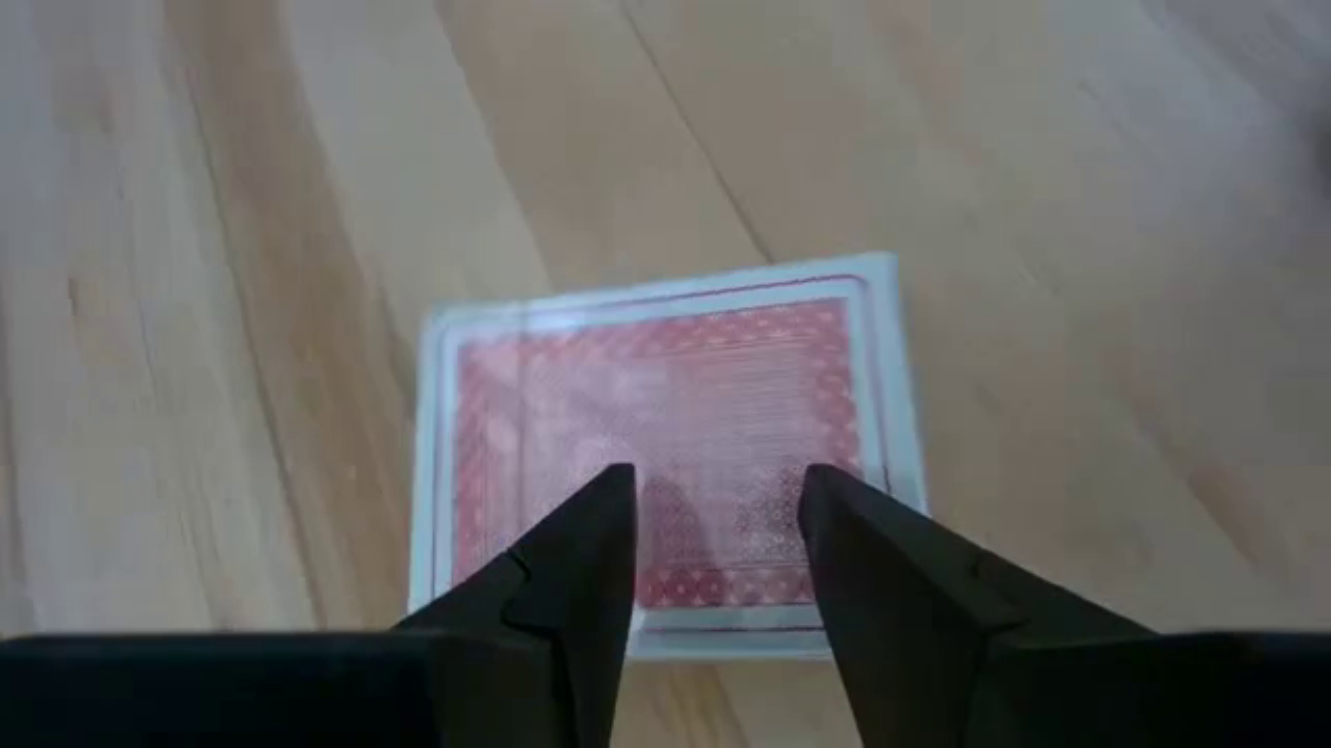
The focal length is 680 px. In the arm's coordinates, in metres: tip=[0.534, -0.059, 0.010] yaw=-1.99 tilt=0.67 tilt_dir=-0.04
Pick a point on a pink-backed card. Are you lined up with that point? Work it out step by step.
Pink-backed card: at (666, 424)
Where the gripper would land if lowered vertically: (741, 501)
Error right in the picture ≈ -0.013 m
Error up in the picture ≈ 0.015 m
Picture right, in the arm's axes = (cos(yaw), sin(yaw)) = (cos(-1.99), sin(-1.99)) = (-0.407, -0.913)
Picture up, in the arm's axes = (-sin(yaw), cos(yaw)) = (0.913, -0.407)
Move = error right × picture right + error up × picture up = -0.013 × (-0.407, -0.913) + 0.015 × (0.913, -0.407) = (0.019, 0.006) m
New position = tip + move = (0.534, -0.059) + (0.019, 0.006) = (0.553, -0.053) m
Length of the move = √(0.019² + 0.006²) = 0.01992 m
Lined up (within 0.02 m)? 0.01992 < 0.02, so yes
